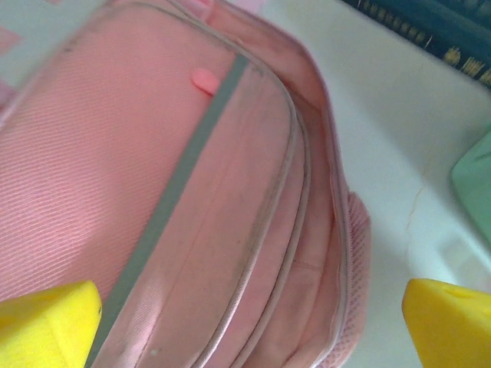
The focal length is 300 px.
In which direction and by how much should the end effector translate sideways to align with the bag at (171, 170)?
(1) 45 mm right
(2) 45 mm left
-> 2
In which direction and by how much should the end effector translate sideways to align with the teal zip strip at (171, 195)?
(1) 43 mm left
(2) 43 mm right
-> 1
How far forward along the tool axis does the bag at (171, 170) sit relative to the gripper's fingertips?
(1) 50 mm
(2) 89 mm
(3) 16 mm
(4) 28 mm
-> 2
